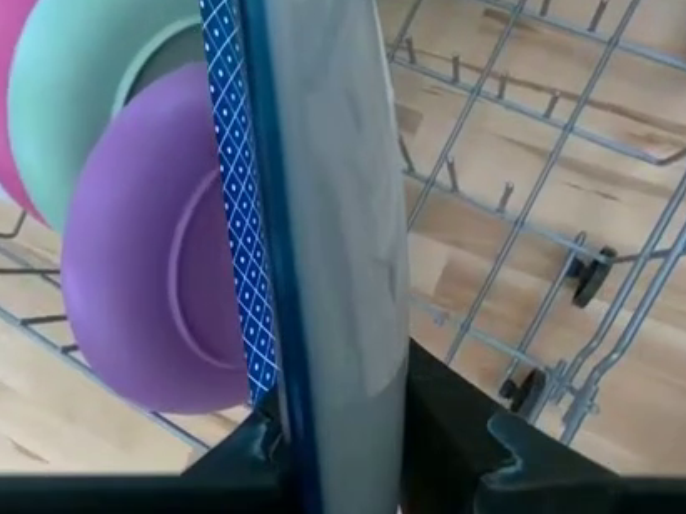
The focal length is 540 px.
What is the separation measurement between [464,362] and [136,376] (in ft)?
0.783

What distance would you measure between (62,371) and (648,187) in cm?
48.8

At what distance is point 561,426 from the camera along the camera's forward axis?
0.371 meters

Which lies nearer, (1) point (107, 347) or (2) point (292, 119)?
(2) point (292, 119)

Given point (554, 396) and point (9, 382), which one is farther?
point (9, 382)

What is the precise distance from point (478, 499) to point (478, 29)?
399 millimetres

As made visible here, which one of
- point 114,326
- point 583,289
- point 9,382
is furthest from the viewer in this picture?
point 9,382

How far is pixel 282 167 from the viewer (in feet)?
0.204

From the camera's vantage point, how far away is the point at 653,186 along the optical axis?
14.56 inches

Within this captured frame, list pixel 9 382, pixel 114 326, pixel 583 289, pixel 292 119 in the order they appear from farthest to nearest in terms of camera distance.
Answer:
pixel 9 382, pixel 583 289, pixel 114 326, pixel 292 119

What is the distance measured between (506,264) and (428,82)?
0.146 m

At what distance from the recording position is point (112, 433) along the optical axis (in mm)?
453

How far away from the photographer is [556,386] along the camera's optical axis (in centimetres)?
36.6

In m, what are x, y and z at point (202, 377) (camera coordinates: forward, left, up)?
(0.250, 0.066, -0.057)

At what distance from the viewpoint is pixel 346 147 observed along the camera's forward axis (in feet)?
0.216

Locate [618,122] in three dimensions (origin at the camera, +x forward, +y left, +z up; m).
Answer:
(0.377, -0.186, 0.091)

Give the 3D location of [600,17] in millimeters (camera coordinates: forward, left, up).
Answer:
(378, -174, 163)

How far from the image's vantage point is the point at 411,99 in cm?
40.9

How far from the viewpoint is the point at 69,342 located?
466mm

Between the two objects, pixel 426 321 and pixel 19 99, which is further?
pixel 426 321

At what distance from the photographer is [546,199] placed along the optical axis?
38.4cm

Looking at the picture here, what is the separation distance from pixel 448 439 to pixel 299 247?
0.103 ft
